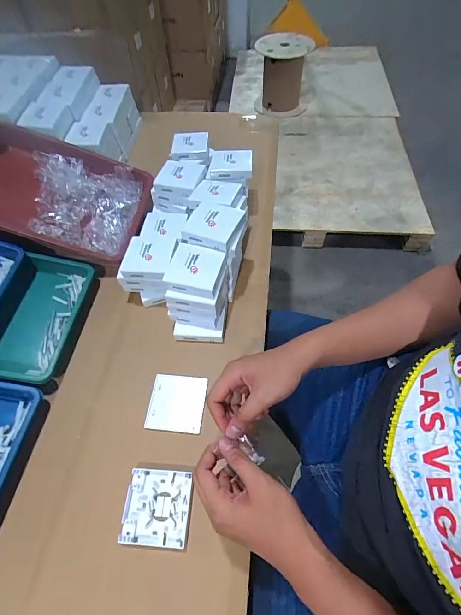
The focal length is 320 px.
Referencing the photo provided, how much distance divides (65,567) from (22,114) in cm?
82.5

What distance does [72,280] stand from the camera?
62.5cm

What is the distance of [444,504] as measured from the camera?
25.6cm

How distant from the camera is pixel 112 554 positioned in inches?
19.38

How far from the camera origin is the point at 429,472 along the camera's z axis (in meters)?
0.276

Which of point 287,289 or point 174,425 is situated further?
point 287,289

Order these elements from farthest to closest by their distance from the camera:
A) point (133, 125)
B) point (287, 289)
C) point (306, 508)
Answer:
1. point (287, 289)
2. point (133, 125)
3. point (306, 508)

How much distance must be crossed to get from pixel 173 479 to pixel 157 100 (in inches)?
69.63

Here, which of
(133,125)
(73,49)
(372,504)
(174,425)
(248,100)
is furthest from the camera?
(248,100)

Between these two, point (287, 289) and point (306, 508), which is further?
point (287, 289)

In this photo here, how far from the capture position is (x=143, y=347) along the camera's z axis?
610mm

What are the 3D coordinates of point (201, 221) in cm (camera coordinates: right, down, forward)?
(-4.9, -14.4, 54.3)

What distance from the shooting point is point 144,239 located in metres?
0.583

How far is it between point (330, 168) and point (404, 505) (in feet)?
6.398

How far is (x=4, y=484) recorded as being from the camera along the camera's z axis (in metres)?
0.459

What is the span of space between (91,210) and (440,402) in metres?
0.683

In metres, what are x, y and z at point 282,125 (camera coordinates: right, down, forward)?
(0.295, -1.036, 1.830)

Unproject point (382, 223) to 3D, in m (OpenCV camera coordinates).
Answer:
(0.743, -0.408, 1.570)

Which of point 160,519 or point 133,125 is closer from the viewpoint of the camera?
point 160,519

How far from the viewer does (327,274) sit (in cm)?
157.4

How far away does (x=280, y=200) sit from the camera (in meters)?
1.664

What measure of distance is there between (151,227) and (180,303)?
0.615 ft

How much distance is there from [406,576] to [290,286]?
1.293 meters
